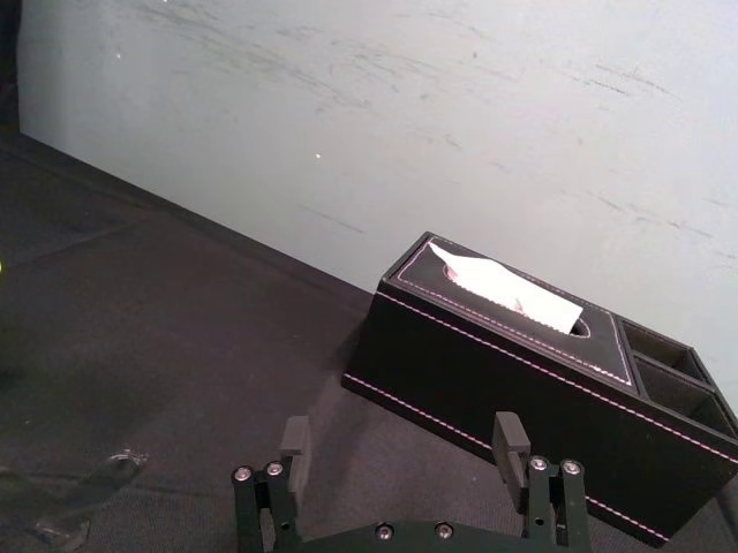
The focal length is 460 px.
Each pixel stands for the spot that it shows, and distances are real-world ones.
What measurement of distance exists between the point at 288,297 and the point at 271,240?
1.343 ft

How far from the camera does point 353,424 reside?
312 millimetres

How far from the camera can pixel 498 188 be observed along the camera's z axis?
25.55 inches

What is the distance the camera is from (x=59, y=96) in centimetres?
84.0

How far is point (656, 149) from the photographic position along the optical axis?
570 mm

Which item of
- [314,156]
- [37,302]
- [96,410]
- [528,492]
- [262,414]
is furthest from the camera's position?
[314,156]

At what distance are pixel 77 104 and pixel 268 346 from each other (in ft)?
2.527

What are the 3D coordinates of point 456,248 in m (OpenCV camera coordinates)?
(0.068, -0.029, 0.375)

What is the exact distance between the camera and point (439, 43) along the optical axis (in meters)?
0.607

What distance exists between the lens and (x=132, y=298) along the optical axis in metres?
0.349

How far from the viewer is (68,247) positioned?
1.249ft

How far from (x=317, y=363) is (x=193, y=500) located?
0.465 ft

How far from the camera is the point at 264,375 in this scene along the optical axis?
325 millimetres

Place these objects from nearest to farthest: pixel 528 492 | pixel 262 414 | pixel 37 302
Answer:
1. pixel 528 492
2. pixel 262 414
3. pixel 37 302

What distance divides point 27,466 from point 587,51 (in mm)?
667

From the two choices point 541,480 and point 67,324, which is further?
point 67,324

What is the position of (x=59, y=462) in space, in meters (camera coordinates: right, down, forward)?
(-0.157, 0.089, 0.224)

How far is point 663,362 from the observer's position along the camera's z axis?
365 millimetres

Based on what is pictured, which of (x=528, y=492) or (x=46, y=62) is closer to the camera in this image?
(x=528, y=492)

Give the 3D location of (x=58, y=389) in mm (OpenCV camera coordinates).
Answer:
(-182, 61, 260)

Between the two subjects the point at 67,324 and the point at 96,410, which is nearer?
the point at 96,410

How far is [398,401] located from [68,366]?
0.704ft

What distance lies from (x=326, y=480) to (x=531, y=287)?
201mm
